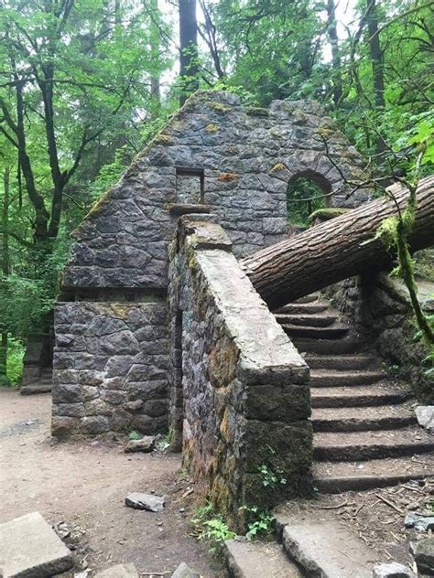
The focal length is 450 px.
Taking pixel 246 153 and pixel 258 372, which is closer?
pixel 258 372

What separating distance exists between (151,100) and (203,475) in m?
11.6

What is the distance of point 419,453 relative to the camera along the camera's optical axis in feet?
10.1

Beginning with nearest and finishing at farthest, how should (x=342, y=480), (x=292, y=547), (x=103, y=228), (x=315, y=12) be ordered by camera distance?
(x=292, y=547) → (x=342, y=480) → (x=103, y=228) → (x=315, y=12)

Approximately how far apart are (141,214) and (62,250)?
222 inches

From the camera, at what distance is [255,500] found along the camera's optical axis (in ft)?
8.02

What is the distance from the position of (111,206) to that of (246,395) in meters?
4.24

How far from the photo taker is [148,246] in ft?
20.0

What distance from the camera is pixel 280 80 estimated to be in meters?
10.2

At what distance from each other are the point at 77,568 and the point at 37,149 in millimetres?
13458

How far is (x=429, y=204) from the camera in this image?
4383 mm

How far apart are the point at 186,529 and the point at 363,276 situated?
3072mm

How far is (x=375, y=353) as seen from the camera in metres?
4.47

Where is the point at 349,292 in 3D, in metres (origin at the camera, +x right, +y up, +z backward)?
(1.51, -0.04, -5.11)

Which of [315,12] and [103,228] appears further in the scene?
[315,12]

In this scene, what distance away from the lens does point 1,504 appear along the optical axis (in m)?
3.85

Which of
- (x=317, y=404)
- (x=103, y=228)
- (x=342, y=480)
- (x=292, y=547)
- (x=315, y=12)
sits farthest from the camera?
(x=315, y=12)

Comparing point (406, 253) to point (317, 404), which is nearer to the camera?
point (406, 253)

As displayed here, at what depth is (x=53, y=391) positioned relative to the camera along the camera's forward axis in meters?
5.61

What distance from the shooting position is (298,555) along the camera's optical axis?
2.10 m

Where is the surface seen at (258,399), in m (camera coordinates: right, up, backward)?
(0.23, -0.60, -2.46)

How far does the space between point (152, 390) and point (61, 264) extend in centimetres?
596

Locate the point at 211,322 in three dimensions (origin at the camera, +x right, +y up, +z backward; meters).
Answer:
(-0.04, -0.25, -3.31)
